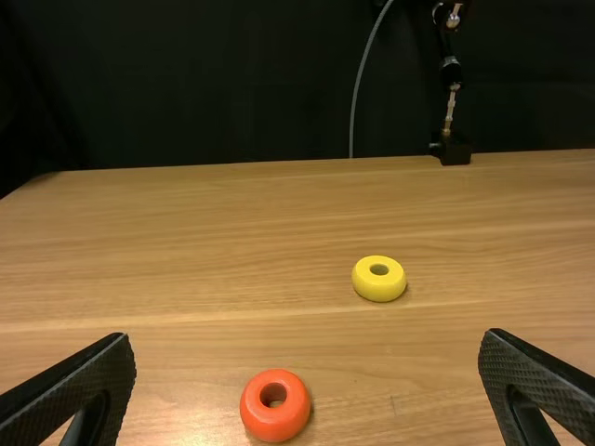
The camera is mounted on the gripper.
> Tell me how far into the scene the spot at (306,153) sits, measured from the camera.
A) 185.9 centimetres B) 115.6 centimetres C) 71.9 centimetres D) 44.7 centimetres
C) 71.9 centimetres
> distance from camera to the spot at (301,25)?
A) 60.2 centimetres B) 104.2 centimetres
A) 60.2 centimetres
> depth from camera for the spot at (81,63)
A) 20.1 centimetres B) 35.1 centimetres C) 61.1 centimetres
C) 61.1 centimetres
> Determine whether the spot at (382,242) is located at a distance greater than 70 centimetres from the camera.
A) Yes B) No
B) No
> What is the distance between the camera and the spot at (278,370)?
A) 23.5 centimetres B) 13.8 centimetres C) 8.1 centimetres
A) 23.5 centimetres
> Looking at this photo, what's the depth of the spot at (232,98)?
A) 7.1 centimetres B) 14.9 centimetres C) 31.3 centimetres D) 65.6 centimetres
D) 65.6 centimetres
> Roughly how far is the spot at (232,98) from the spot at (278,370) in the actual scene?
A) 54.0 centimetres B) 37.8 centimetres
A) 54.0 centimetres
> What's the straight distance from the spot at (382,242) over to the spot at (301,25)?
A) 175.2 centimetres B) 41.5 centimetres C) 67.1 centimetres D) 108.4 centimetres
B) 41.5 centimetres
